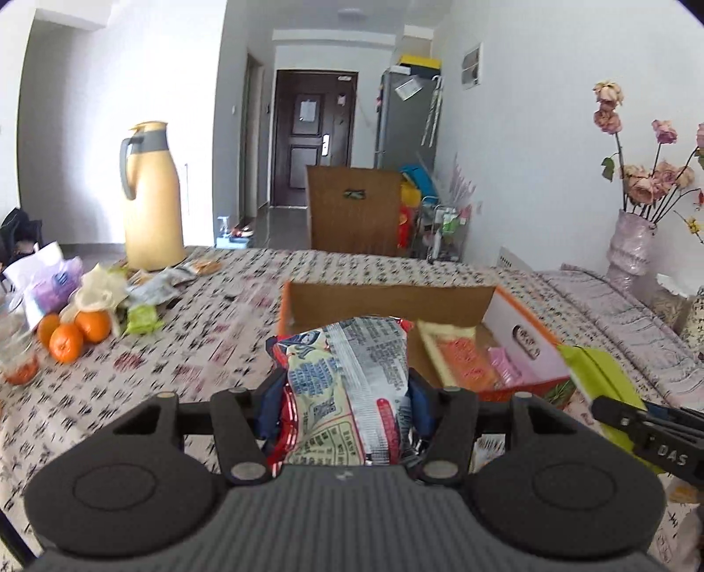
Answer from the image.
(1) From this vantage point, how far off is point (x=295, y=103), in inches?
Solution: 161.1
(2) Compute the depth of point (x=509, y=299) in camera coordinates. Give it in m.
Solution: 0.441
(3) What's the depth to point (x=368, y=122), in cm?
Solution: 420.1
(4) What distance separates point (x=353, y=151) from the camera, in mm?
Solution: 4404
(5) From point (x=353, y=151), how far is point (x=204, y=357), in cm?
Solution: 456.4
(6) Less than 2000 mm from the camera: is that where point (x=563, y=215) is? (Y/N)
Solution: Y
